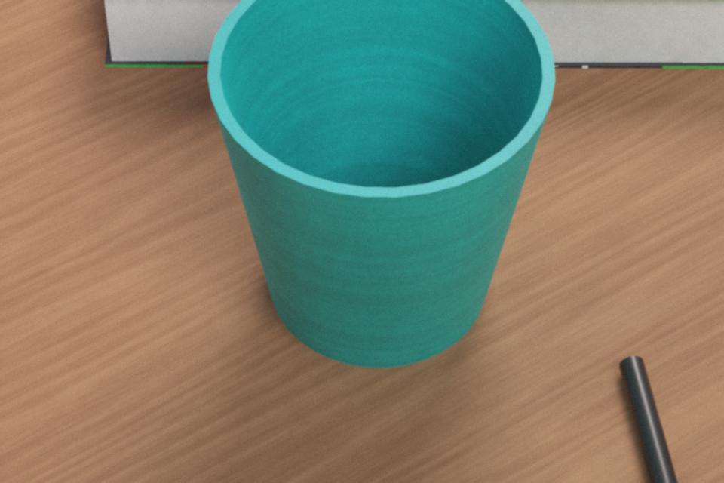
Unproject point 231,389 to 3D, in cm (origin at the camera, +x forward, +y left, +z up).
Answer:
(54.2, 3.4, -3.8)

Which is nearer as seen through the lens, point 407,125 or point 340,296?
point 340,296

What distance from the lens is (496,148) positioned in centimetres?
54.1

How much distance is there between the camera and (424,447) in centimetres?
53.0

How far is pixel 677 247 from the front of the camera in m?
0.57

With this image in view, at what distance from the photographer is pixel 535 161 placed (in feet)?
1.95

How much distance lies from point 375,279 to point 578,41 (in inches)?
5.44

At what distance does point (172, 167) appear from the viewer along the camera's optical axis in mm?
592

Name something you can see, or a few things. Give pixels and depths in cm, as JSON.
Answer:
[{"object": "cup", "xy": [380, 130], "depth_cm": 56.3}]

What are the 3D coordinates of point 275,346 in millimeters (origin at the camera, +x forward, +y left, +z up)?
(551, 23, -28)

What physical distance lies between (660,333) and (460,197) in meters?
0.10

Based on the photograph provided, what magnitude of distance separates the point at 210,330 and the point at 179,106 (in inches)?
3.28

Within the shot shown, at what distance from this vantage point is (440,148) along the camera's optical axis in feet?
1.84

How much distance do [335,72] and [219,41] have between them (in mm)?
49

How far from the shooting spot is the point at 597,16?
0.60 m

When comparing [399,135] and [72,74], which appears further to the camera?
[72,74]

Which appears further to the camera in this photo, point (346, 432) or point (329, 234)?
point (346, 432)

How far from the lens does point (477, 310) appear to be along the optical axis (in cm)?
55.1
